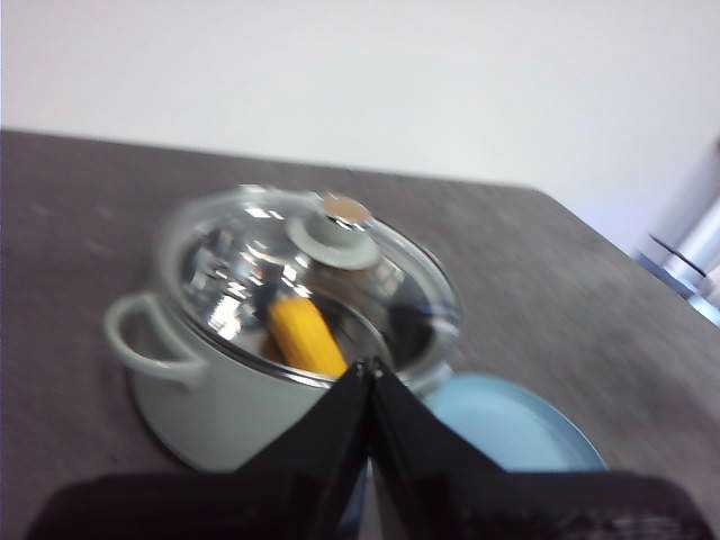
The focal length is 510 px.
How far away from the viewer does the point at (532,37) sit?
37.9 inches

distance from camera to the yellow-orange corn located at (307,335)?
16.4 inches

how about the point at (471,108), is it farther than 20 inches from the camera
Yes

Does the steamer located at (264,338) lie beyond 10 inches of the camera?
Yes

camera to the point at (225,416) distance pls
12.4 inches

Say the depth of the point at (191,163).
30.1 inches

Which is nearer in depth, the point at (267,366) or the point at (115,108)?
The point at (267,366)

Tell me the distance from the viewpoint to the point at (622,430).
23.1 inches

